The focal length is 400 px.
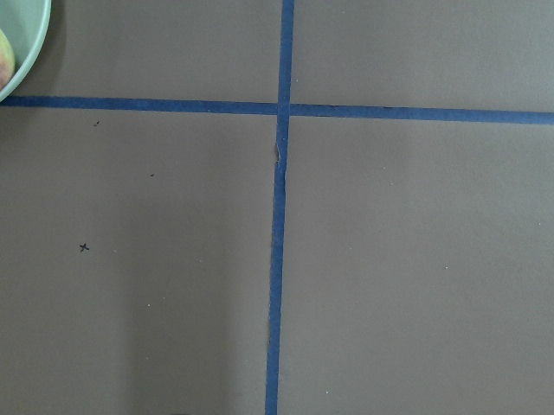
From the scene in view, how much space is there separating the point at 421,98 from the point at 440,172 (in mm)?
65

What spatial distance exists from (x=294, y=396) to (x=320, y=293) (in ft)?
0.298

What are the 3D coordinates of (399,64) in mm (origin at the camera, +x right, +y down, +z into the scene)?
(103, -121, 341)

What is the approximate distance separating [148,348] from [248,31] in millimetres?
285

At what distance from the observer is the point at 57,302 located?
1.127 feet

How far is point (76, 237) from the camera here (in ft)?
1.127

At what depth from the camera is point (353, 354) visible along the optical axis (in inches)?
13.43

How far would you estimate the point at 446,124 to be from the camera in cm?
34.0

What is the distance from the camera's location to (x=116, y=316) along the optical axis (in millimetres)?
343

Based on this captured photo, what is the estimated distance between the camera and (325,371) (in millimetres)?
341

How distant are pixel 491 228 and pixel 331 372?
0.599 ft

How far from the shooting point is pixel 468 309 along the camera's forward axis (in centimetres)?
34.0

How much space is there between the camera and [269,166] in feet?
1.121

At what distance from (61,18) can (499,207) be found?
41.0 centimetres

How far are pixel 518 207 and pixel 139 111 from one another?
1.095 feet

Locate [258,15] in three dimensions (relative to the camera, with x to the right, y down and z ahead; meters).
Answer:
(-0.017, -0.164, 0.342)

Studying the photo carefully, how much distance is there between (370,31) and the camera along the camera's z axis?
34.1cm

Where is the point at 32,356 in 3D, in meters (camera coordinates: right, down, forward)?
(-0.212, 0.130, 0.344)
